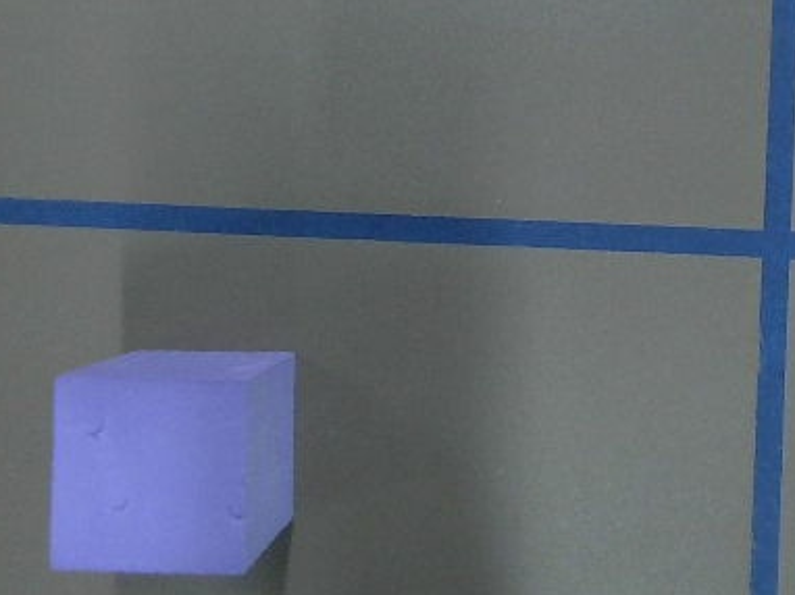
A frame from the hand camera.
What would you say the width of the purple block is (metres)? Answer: 0.082
